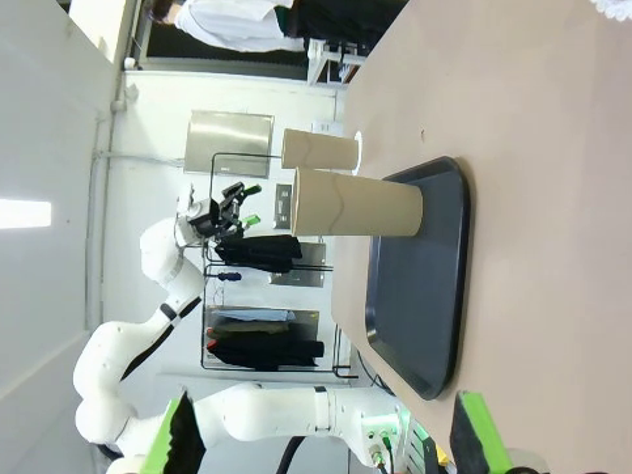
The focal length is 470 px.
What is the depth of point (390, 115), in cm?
73.8
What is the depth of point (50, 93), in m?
2.85
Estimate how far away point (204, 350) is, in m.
4.29
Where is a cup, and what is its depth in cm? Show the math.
Pixel: (334, 203)
Endpoints: (293, 201), (422, 203)
Size in pixels = sqrt((422 - 293)^2 + (203 - 201)^2) = 129 px
Actual size: about 16.0 cm
Depth = focal length * actual size / size in pixels = 470 * 16.0 / 129 = 58.3 cm
